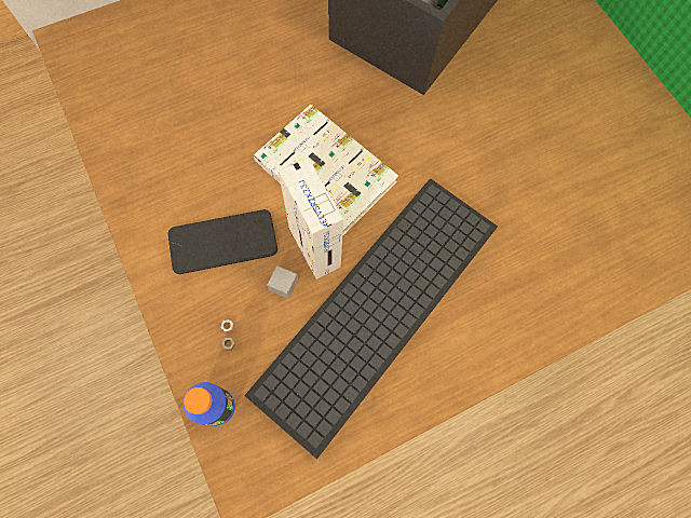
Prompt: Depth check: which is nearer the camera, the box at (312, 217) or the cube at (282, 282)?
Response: box

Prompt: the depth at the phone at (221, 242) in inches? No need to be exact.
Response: 32

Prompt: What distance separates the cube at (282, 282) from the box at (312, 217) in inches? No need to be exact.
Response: 6

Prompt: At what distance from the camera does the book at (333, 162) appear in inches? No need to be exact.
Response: 33

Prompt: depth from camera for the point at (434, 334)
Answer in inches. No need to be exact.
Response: 31

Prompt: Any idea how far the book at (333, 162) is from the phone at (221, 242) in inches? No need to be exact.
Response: 8

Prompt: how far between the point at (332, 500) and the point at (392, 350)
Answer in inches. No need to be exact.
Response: 33

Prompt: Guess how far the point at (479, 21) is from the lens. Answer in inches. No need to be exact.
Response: 38

